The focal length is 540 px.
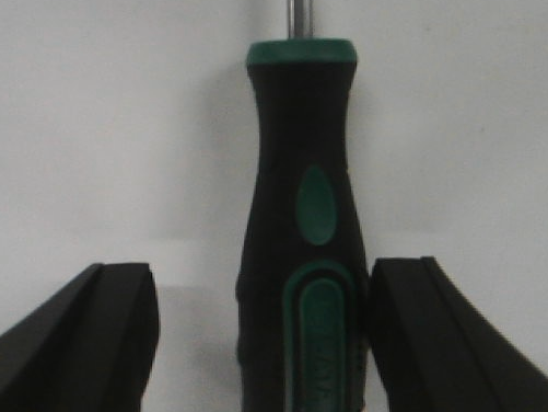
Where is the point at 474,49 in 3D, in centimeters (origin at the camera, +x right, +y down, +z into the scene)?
(4.9, -3.8, 13.2)

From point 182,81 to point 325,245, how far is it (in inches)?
2.14

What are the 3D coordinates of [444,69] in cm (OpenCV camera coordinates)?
(4.2, -3.4, 13.2)

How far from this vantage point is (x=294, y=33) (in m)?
0.127

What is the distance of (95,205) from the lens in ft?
0.440

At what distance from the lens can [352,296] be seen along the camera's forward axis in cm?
11.1

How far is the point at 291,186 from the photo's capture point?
4.35 inches

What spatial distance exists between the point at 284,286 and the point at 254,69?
0.148 feet

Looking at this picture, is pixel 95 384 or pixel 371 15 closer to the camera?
pixel 95 384

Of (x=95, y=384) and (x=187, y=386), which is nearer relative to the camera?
(x=95, y=384)

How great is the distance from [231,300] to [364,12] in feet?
0.259

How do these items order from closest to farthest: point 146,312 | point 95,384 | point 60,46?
point 95,384, point 146,312, point 60,46

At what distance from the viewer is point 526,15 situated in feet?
0.431

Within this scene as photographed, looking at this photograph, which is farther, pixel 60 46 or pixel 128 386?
pixel 60 46

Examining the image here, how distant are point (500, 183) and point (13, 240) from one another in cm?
12.2

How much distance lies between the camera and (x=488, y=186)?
0.450 ft

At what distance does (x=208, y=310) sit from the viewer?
13.9 centimetres

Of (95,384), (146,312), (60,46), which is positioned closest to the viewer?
(95,384)

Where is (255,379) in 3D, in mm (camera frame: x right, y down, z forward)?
(-4, 35, 114)

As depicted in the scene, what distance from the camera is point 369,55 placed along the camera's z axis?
0.131 meters

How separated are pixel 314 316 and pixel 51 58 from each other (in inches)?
3.42

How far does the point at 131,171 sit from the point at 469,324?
8.4 cm

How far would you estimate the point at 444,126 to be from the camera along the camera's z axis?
13.4 centimetres
